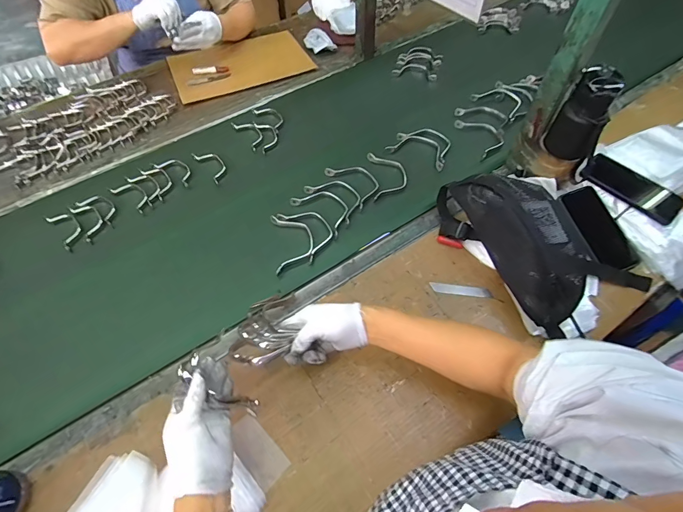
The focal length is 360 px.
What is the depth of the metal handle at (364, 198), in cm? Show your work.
Edges: (325, 168), (363, 206)
True size across the view ≈ 11.0 cm
Apparent size = √((363 − 325)² + (206 − 168)²) = 54 px
Depth = focal length × true size ÷ apparent size = 360 × 11.0 ÷ 54 = 73.3 cm
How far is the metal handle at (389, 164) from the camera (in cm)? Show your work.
Edges: (374, 154), (374, 201)
True size across the view ≈ 9.9 cm
Apparent size = 201 − 154 = 47 px
Depth = focal length × true size ÷ apparent size = 360 × 9.9 ÷ 47 = 75.8 cm
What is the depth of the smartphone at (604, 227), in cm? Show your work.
Edges: (574, 189), (625, 269)
True size across the view ≈ 17.1 cm
Apparent size = √((625 − 574)² + (269 − 189)²) = 95 px
Depth = focal length × true size ÷ apparent size = 360 × 17.1 ÷ 95 = 64.8 cm
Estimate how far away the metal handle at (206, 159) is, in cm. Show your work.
Edges: (192, 153), (219, 183)
True size across the view ≈ 8.6 cm
Apparent size = √((219 − 192)² + (183 − 153)²) = 40 px
Depth = focal length × true size ÷ apparent size = 360 × 8.6 ÷ 40 = 77.4 cm
